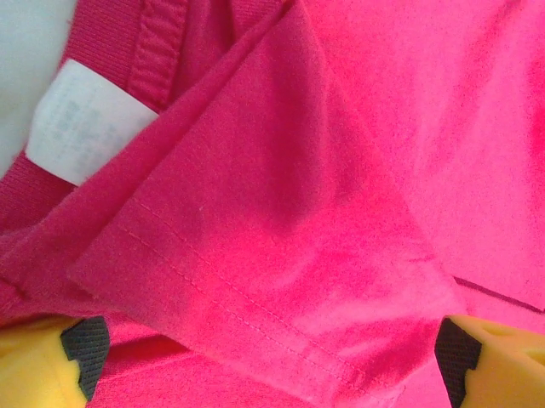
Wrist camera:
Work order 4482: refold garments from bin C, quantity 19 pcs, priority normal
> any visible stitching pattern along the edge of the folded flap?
Parallel stitch lines
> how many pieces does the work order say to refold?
The work order says 19 pcs.
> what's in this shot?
A close-up of a pinkish-red fabric garment with a white tag, with yellow gripper fingers with black pads at the bottom corners.
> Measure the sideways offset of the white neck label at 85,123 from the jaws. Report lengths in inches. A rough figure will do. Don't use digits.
left: two inches
